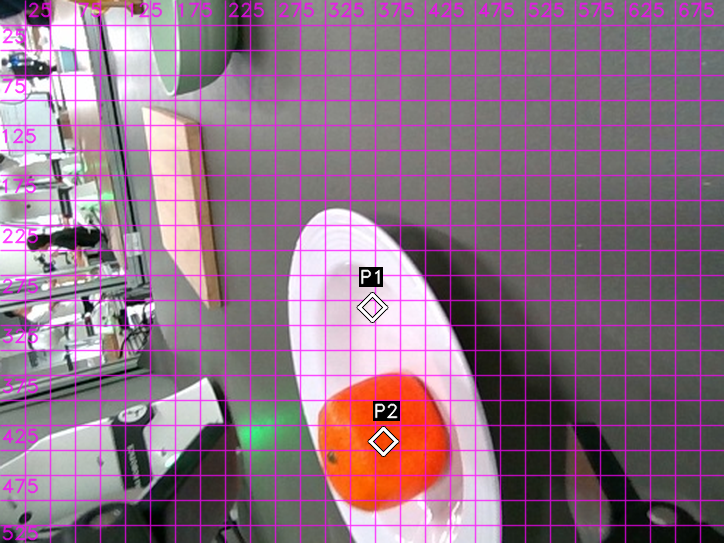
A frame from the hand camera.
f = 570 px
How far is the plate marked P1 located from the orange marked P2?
8.1 cm
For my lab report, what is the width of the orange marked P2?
6.6 cm
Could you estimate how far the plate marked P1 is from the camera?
32.9 cm
